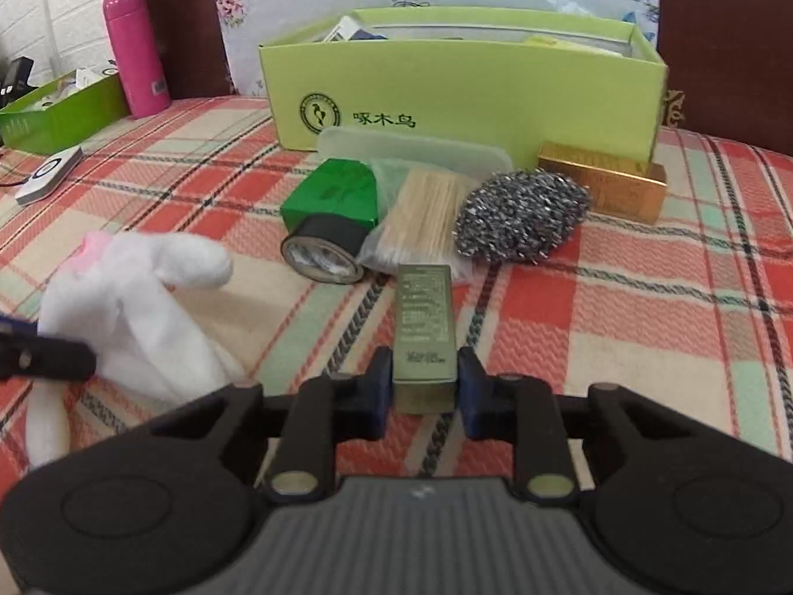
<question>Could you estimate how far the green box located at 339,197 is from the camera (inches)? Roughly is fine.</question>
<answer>9 inches</answer>
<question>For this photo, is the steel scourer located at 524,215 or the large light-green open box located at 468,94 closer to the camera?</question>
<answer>the steel scourer</answer>
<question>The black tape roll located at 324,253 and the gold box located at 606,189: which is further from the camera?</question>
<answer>the gold box</answer>
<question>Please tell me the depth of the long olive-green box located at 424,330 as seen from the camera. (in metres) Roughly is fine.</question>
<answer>0.14 metres</answer>
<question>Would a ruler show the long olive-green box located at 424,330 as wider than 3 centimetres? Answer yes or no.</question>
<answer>no</answer>
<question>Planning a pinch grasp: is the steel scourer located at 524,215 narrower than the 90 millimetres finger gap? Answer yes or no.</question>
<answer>yes</answer>
